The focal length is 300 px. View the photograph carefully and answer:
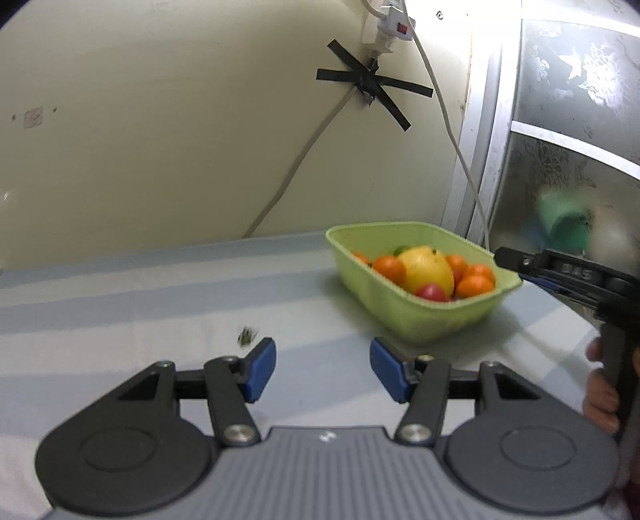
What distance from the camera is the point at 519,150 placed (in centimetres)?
47.1

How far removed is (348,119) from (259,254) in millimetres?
255

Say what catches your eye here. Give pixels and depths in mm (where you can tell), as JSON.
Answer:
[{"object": "striped table", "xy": [140, 312], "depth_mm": 242}, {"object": "red fruit", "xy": [431, 293], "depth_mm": 221}, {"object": "black tape cross", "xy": [369, 86], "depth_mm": 403}, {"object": "power strip", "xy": [394, 22]}, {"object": "light green basket", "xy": [404, 320], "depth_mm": 227}, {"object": "frosted glass door", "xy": [560, 140]}]

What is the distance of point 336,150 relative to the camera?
1.459 ft

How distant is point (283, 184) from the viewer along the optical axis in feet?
1.428

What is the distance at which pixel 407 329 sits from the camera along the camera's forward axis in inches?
9.13

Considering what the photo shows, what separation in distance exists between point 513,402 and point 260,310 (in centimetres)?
23.5

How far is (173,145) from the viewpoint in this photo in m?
0.332

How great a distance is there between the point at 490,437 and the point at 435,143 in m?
0.587

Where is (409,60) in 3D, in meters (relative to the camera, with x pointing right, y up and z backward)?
(0.143, 0.378, -0.410)

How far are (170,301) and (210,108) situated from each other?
0.257 metres

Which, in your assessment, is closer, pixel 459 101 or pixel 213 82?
pixel 213 82

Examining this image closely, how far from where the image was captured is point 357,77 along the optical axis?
388 mm

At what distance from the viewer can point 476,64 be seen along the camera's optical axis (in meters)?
0.446

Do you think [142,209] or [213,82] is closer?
[213,82]

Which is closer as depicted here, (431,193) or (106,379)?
(106,379)

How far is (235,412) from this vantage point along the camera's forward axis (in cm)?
6.7

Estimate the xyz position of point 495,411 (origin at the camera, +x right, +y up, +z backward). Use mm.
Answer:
(43, -35, -61)
